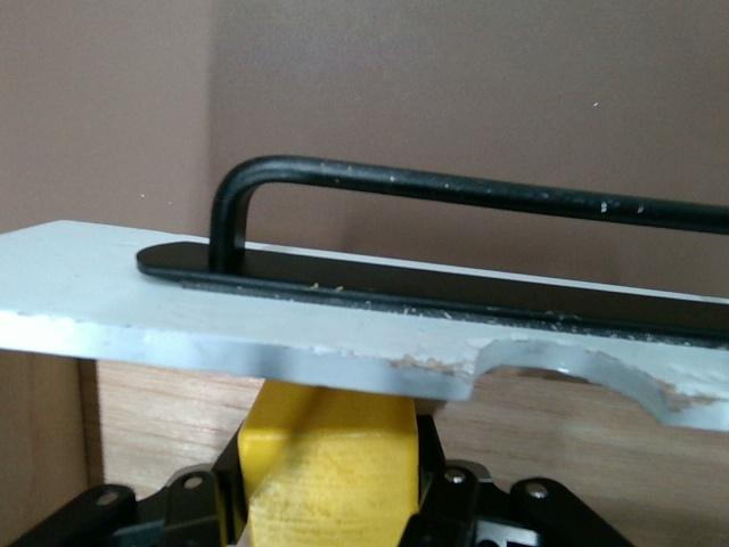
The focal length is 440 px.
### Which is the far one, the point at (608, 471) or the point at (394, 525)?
the point at (608, 471)

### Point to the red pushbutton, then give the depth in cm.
not in the image

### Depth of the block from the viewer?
~12.0 centimeters

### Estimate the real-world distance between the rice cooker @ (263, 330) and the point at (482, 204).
rice cooker not visible

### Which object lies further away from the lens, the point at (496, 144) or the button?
not in the image

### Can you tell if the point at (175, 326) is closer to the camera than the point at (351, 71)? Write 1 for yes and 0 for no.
1

